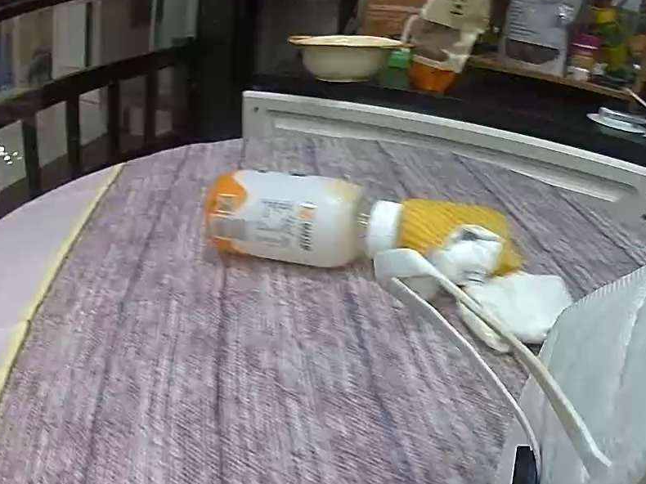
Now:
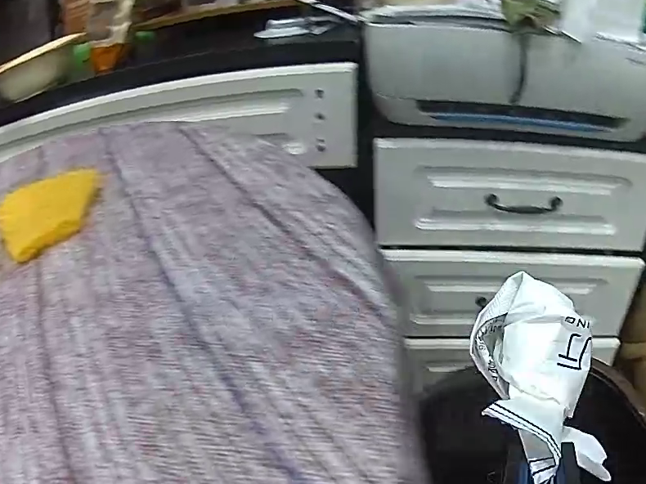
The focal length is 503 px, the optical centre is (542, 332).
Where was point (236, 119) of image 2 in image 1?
[565, 192]
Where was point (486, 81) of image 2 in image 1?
out of view
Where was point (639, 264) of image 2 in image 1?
out of view
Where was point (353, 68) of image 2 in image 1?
out of view
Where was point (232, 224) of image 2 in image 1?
out of view
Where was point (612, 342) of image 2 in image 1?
out of view
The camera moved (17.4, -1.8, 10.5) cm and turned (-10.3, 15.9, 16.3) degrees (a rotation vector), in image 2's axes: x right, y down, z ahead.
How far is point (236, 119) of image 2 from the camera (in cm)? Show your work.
Match in image 1: (565, 192)
Lens distortion: too large to triangulate
Depth by eye ~ 52.7 cm
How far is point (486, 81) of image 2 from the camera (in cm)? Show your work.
Match in image 1: out of view, so can't triangulate
Depth by eye ~ 54.9 cm
